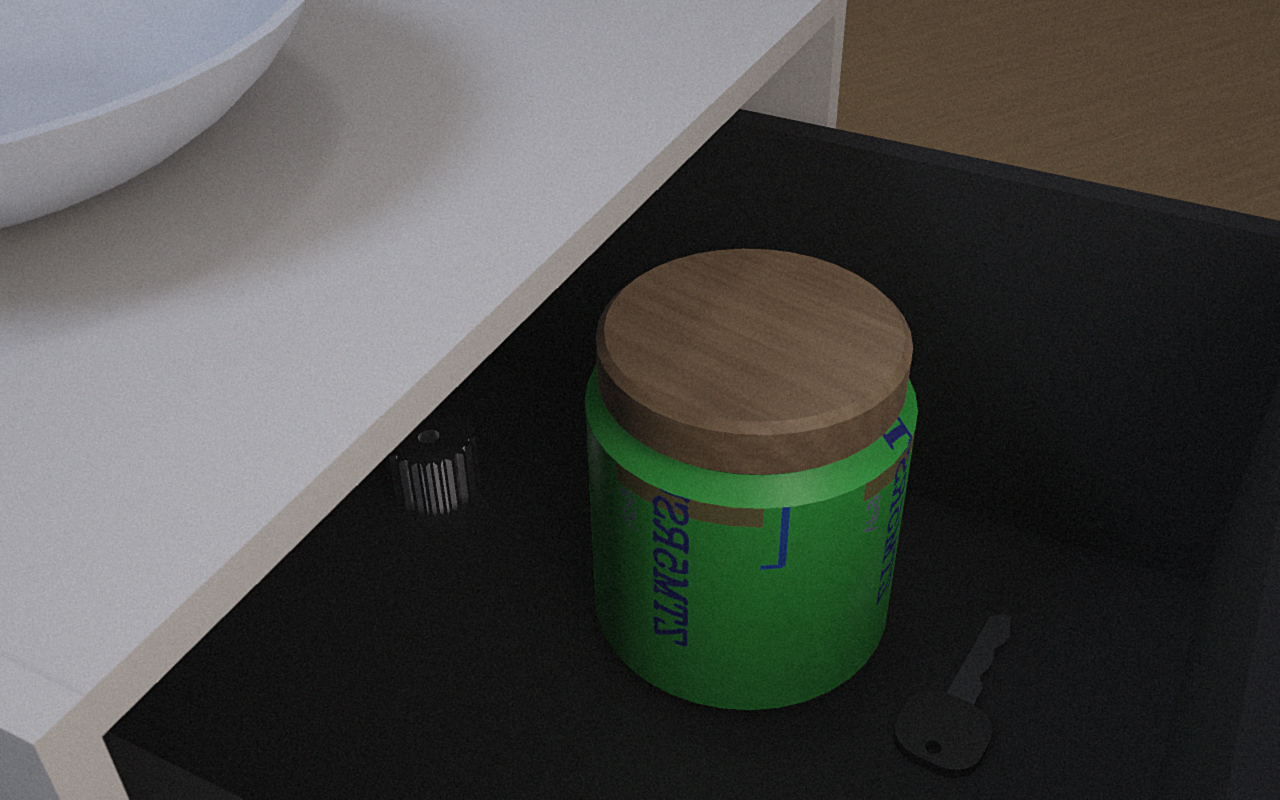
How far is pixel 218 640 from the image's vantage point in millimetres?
349

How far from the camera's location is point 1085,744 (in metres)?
0.319

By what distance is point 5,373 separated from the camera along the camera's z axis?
0.201m

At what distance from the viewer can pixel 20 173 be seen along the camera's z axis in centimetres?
20.0

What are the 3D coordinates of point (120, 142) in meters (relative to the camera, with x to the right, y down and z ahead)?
(-0.084, -0.042, 0.209)

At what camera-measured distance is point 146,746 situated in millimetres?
322

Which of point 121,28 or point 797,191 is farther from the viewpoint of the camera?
point 797,191

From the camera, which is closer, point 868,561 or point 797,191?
point 868,561

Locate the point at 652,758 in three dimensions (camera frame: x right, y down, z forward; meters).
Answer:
(0.003, 0.088, 0.317)

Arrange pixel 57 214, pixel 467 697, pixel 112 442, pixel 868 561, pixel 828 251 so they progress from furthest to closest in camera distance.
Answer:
pixel 828 251
pixel 467 697
pixel 868 561
pixel 57 214
pixel 112 442

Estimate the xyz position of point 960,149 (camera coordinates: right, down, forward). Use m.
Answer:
(0.552, -0.432, 2.226)

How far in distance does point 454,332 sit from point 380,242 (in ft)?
0.107

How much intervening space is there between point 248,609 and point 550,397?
0.122 meters

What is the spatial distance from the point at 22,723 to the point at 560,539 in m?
0.235

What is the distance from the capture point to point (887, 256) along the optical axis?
34.7cm

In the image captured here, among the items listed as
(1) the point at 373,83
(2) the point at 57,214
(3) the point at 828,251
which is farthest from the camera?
(3) the point at 828,251

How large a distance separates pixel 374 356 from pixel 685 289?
0.396 ft

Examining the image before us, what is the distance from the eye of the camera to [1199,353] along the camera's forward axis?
0.321 meters

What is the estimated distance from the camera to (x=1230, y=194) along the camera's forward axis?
2091mm

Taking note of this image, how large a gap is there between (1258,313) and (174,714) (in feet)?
0.937

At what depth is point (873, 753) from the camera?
317mm

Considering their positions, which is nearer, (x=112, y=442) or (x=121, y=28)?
(x=112, y=442)

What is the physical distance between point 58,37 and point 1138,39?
2.635 metres
